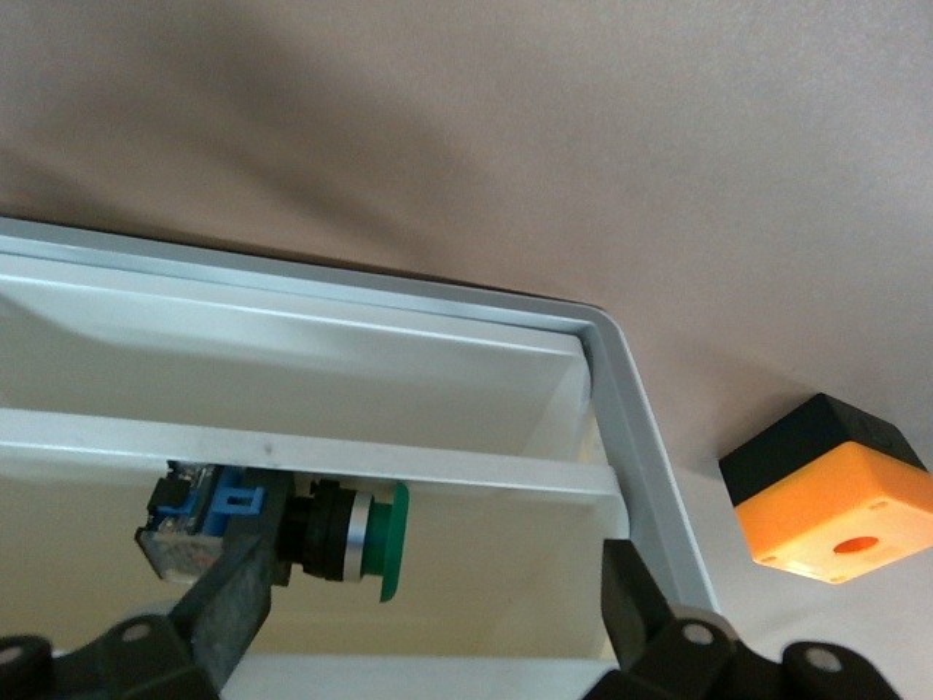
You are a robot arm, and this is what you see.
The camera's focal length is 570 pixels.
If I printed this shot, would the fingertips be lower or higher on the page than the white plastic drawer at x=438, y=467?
Lower
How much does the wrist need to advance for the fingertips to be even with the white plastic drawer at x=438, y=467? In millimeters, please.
Approximately 24 mm
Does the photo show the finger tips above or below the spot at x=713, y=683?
Above
